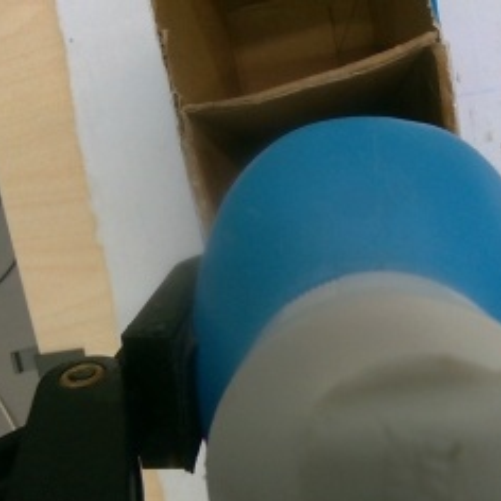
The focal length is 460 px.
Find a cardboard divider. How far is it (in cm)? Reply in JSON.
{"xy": [311, 90], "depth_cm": 17.2}
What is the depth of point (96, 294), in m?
0.38
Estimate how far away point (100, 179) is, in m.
0.35
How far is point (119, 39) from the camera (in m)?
0.34
